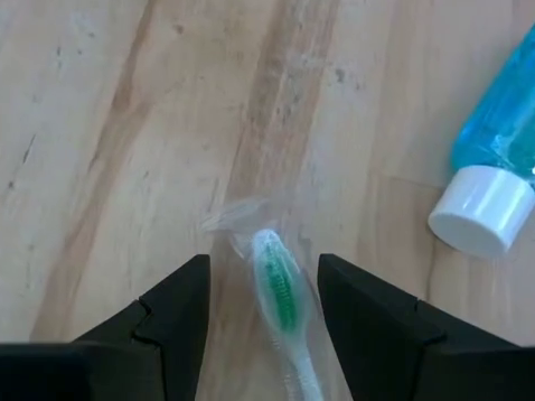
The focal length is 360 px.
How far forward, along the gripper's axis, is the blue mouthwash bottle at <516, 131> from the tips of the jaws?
15 mm ahead.
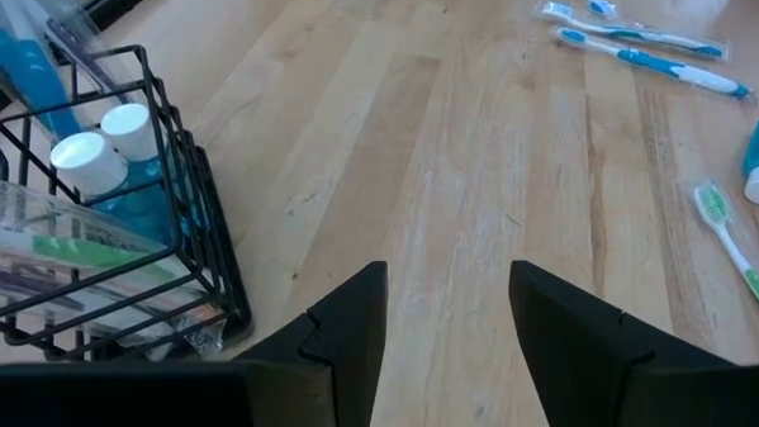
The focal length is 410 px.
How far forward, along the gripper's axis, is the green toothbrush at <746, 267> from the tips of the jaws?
144 mm ahead.
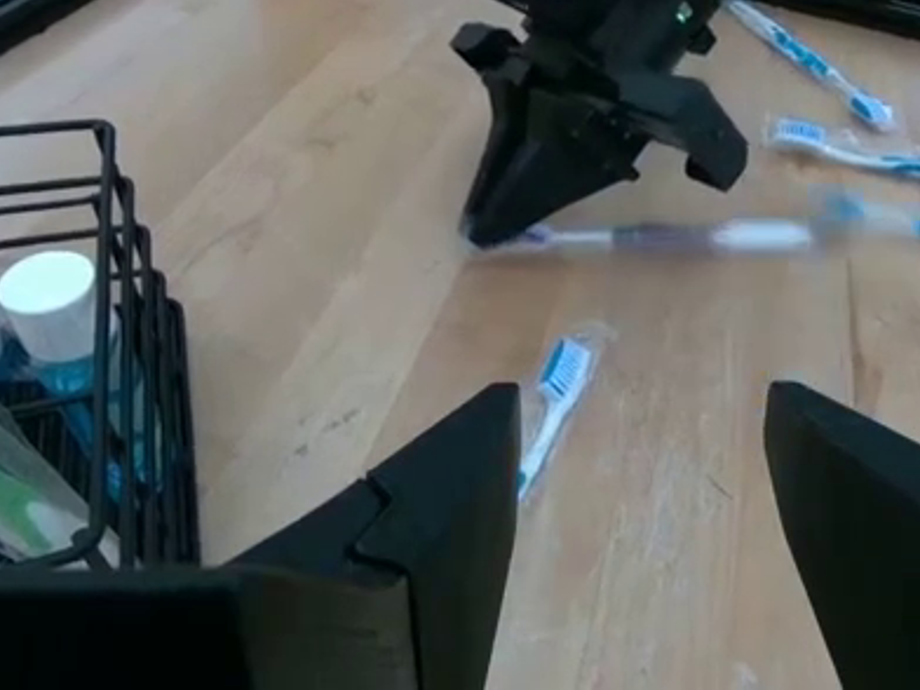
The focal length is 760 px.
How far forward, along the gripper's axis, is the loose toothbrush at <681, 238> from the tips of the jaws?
283 mm ahead.
